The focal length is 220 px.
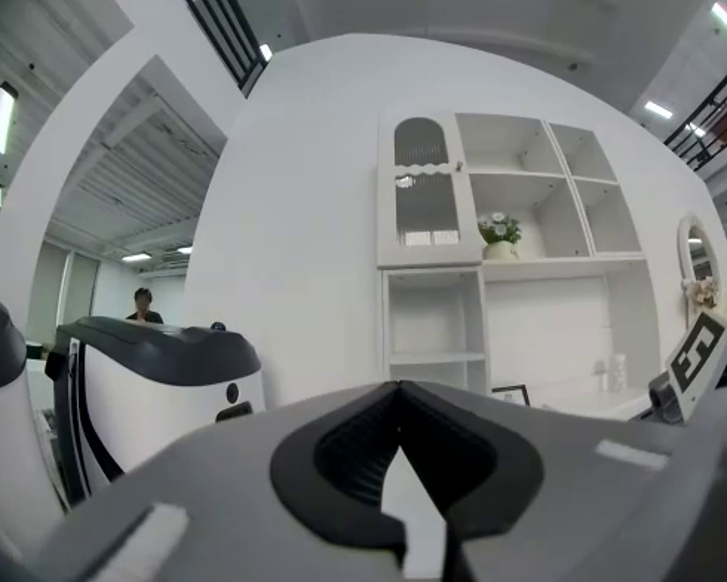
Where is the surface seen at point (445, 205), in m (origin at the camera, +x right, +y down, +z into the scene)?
(0.241, -0.255, 0.606)

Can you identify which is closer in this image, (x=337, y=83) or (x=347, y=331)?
(x=347, y=331)

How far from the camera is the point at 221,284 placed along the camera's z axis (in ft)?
3.504

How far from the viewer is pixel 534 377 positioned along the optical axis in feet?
2.235

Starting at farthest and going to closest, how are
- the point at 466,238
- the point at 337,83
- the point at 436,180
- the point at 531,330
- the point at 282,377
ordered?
the point at 337,83 > the point at 282,377 > the point at 531,330 > the point at 436,180 > the point at 466,238

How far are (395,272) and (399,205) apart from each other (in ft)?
0.678

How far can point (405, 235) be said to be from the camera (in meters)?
0.616

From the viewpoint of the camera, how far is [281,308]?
95.7 cm

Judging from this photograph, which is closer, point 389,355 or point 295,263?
point 389,355

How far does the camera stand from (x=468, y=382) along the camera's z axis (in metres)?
0.713

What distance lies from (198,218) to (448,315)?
3.606 meters

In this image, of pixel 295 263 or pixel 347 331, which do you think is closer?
pixel 347 331

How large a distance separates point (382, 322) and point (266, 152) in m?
1.256

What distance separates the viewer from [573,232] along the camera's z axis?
0.557 metres

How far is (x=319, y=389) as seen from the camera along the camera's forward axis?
0.857m

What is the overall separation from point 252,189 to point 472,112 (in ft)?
3.779

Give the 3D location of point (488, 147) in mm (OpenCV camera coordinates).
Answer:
(566, -671, 818)

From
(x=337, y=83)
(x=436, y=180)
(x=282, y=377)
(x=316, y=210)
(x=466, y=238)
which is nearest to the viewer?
(x=466, y=238)

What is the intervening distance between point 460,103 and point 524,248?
0.953 meters

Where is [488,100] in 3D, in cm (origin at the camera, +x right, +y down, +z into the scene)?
(70.9, -114.6, 93.4)

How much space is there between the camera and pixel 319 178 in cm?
103.6

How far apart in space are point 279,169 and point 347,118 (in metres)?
0.491

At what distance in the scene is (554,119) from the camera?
82.5cm
